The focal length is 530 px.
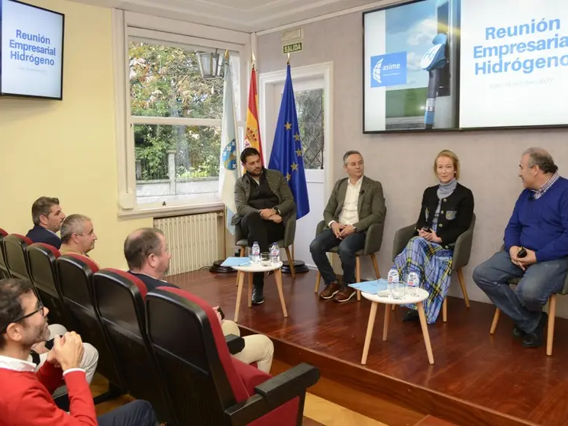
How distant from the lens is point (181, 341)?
72.0 inches

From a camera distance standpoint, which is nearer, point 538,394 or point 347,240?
point 538,394

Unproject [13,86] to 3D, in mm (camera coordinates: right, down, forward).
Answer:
(-2177, -1016, 4170)

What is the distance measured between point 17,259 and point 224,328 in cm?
146

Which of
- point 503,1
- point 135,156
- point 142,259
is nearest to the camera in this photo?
point 142,259

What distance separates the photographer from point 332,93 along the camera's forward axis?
529 cm

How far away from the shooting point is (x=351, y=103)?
5148mm

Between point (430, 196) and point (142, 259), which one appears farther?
point (430, 196)

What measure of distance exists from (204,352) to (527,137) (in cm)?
327

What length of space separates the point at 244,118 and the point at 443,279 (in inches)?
126

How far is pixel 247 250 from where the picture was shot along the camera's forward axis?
16.2 feet

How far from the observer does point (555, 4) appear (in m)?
3.75

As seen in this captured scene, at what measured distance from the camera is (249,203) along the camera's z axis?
4.83 m

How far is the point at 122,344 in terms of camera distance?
7.44 feet

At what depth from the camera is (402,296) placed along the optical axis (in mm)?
3046

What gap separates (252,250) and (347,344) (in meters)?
1.03

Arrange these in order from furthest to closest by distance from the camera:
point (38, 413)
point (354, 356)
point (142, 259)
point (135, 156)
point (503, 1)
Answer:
point (135, 156), point (503, 1), point (354, 356), point (142, 259), point (38, 413)

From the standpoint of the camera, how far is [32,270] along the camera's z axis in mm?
3006

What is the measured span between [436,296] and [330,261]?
186 centimetres

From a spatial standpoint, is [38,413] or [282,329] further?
[282,329]

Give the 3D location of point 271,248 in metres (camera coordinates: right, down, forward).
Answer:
(-0.10, 0.27, 4.03)

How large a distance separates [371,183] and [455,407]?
7.52 feet

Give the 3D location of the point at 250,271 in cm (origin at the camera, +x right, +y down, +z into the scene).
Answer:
(-24, 42, 376)
